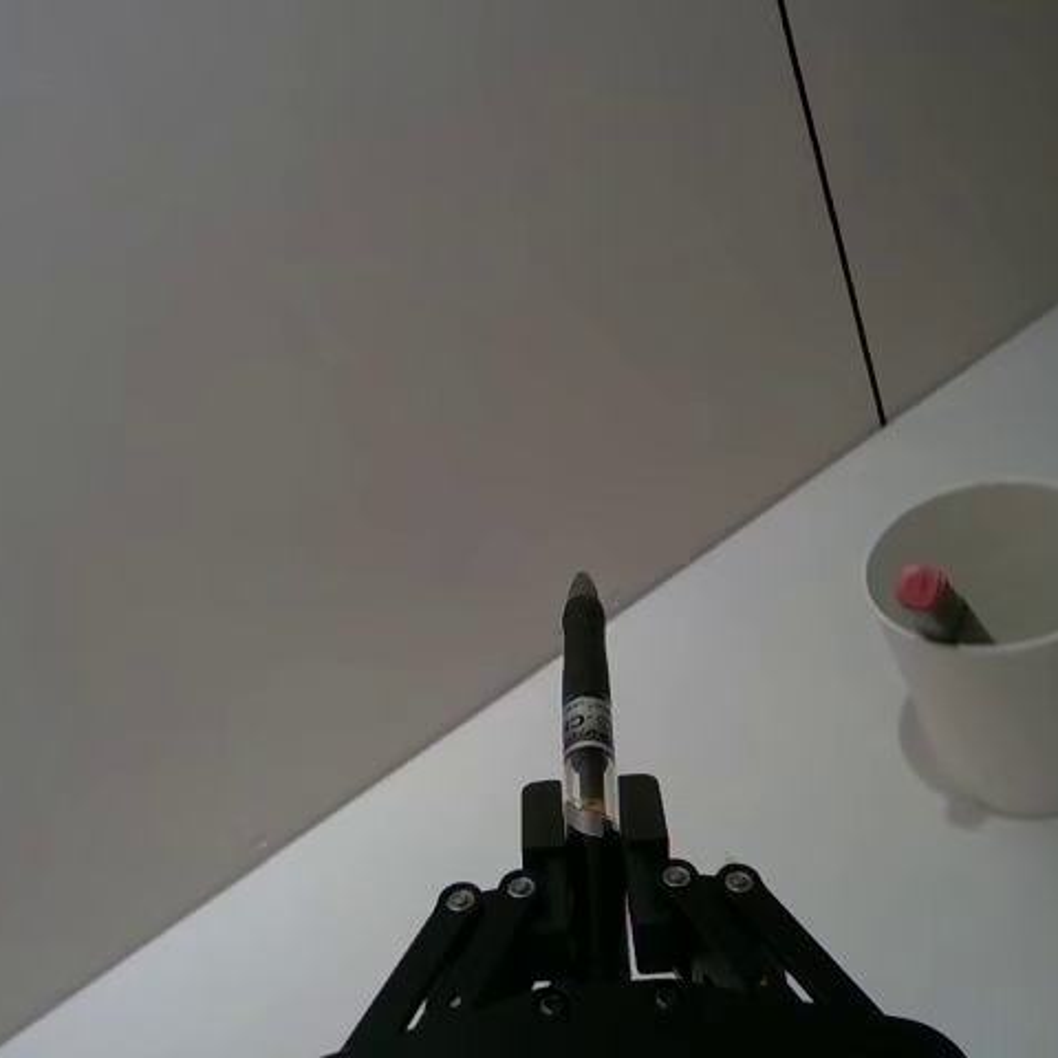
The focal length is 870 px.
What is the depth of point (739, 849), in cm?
35.4
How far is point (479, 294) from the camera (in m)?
0.428
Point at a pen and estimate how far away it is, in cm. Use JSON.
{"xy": [942, 618], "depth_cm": 29.3}
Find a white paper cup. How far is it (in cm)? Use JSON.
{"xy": [1017, 715], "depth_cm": 29.2}
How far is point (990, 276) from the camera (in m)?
0.575
